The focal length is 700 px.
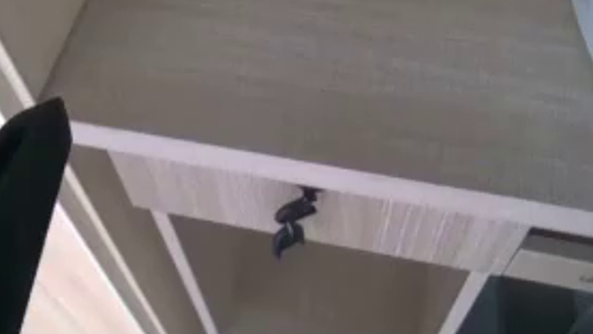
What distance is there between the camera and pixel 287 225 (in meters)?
0.441

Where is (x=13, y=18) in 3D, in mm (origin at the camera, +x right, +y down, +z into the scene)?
(-149, -79, 363)

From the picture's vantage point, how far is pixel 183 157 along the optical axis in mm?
415

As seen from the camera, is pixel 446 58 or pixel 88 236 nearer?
pixel 446 58

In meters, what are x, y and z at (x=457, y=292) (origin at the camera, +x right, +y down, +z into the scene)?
(0.132, 0.103, 0.589)

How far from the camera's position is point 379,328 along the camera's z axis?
0.884m

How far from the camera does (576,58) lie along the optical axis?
1.387 feet

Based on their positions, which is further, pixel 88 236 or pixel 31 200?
pixel 88 236

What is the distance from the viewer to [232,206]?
0.469m

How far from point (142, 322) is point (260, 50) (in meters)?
0.392

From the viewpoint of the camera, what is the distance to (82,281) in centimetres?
62.4

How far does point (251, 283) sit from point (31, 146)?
81.3cm

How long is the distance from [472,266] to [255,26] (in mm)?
216

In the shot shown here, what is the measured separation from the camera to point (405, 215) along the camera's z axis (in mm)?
435

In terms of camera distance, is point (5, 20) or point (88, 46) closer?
point (5, 20)

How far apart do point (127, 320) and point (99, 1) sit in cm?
37.0

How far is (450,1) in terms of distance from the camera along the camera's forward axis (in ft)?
1.453

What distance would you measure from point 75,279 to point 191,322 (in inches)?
10.30

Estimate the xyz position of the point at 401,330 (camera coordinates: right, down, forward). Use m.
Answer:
(0.129, 0.202, 0.882)

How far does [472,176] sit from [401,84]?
0.069 metres

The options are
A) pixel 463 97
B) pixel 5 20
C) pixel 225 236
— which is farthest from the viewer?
pixel 225 236

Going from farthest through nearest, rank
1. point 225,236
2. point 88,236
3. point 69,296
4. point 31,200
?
point 225,236
point 69,296
point 88,236
point 31,200

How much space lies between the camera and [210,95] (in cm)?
41.3
